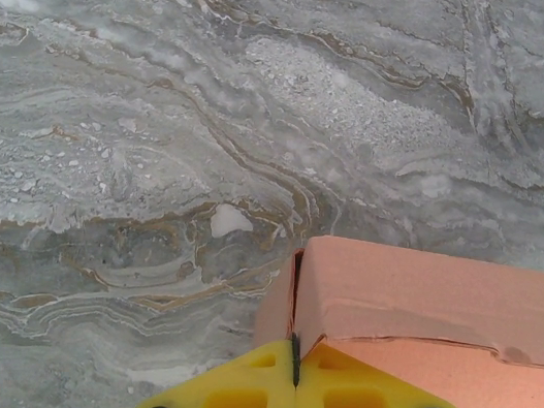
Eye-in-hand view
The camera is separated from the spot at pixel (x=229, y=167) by 0.225 metres.
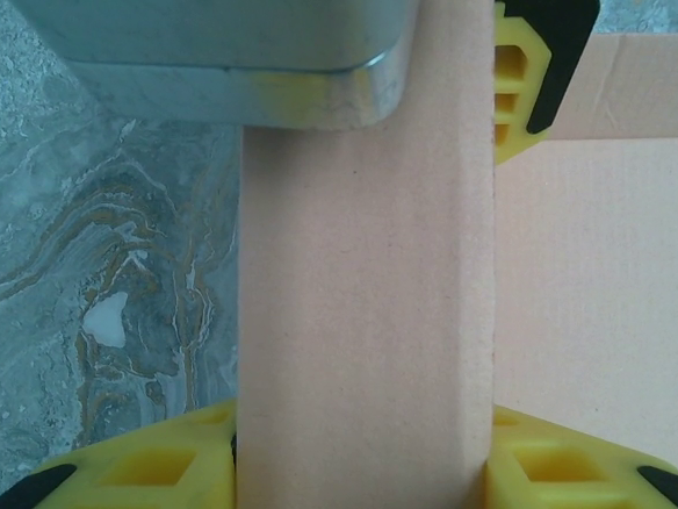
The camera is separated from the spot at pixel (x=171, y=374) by 0.177 metres.
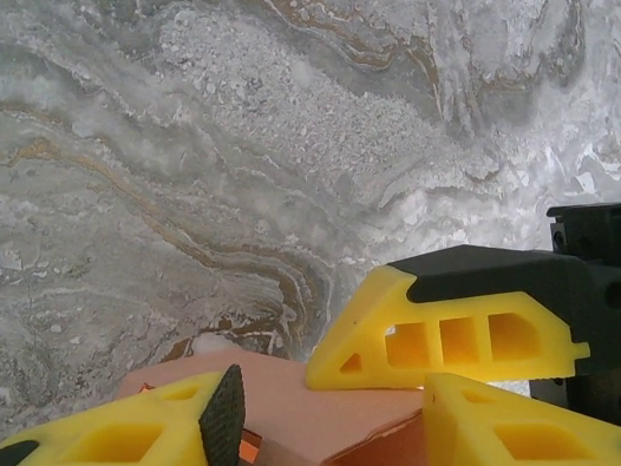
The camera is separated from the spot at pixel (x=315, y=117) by 0.211 metres.
